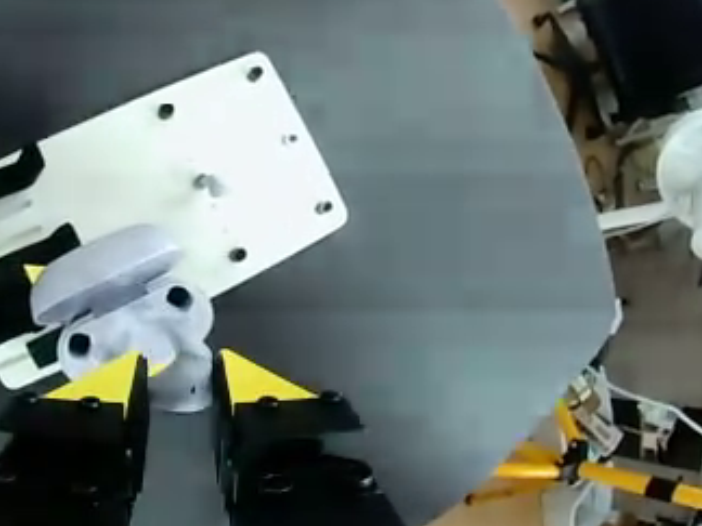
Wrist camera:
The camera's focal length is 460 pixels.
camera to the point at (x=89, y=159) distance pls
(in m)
0.280
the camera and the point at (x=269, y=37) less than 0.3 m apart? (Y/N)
N.
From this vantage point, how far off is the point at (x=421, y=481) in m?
0.428
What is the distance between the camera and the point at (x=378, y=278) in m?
0.398
